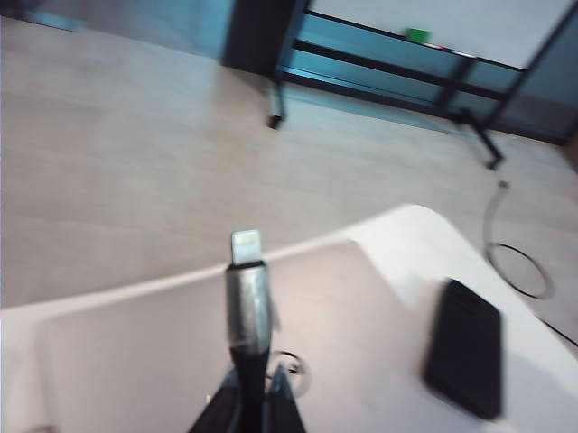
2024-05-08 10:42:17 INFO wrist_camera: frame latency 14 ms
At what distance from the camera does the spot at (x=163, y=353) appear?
~12.8in
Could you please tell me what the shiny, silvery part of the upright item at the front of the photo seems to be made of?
It seems to be made of metal.
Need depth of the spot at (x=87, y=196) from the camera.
~51.3in
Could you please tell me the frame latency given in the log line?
14 ms
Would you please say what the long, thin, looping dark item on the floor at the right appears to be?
It appears to be a cable.
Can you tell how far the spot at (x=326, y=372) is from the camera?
~14.0in
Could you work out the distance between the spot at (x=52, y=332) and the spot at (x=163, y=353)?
~3.3in
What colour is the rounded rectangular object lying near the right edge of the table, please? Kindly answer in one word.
Black
